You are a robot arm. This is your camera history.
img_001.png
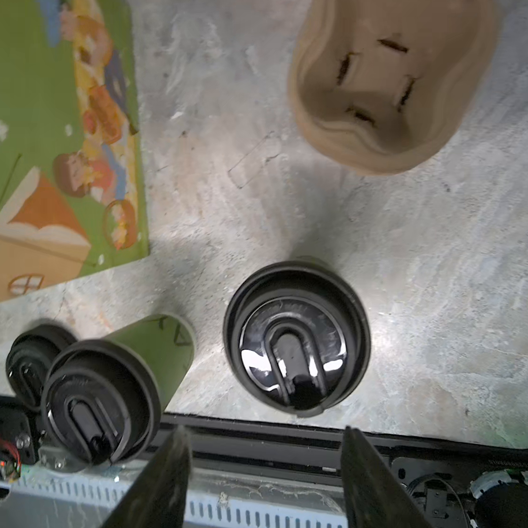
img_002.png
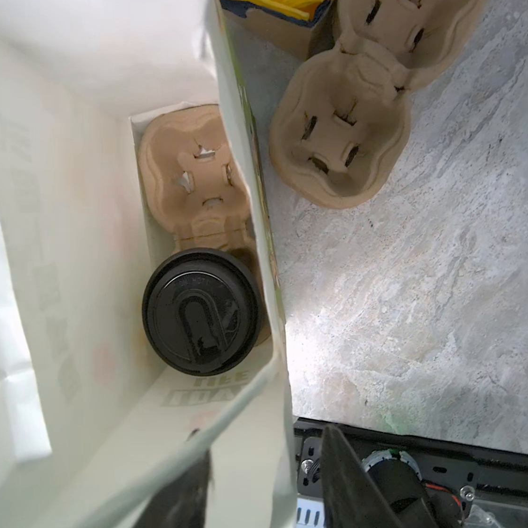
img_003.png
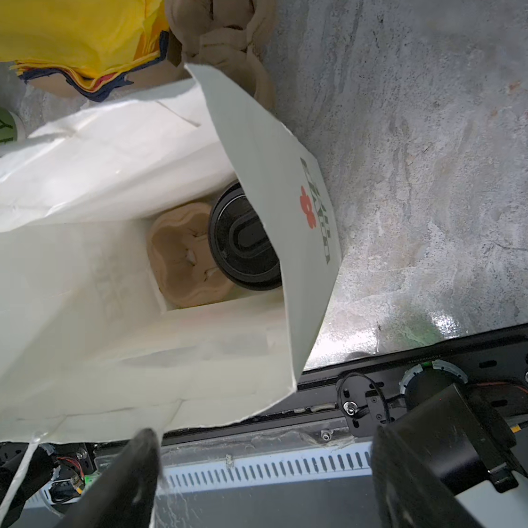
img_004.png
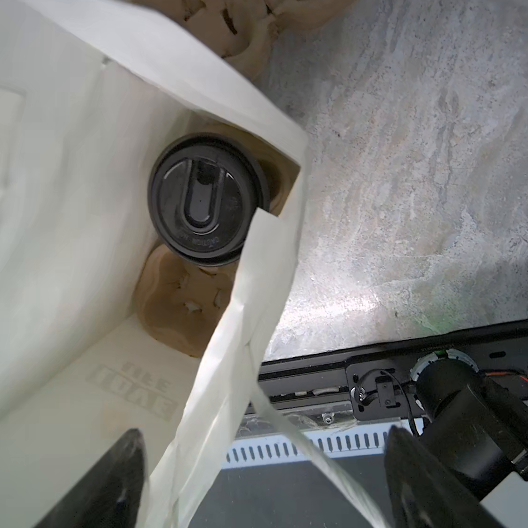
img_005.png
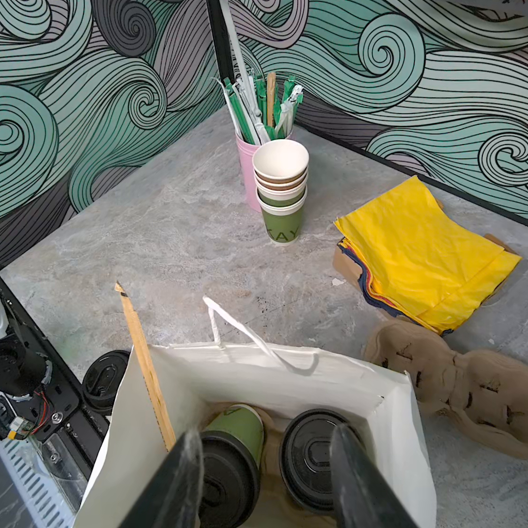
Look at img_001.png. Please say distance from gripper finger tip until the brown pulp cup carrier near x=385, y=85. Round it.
Distance is 23 cm.
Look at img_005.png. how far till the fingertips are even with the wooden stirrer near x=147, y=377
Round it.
Close to 12 cm.
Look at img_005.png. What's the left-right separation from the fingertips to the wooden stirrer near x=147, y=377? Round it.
9 cm left to line up with the wooden stirrer near x=147, y=377.
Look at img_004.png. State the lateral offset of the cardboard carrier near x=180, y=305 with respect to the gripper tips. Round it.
Around 9 cm left.
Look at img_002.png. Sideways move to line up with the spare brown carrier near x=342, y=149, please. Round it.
8 cm right or so.
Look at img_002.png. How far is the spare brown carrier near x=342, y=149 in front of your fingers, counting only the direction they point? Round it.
26 cm along the approach axis.
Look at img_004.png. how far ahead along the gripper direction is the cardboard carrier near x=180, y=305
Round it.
Roughly 23 cm ahead of the tips.
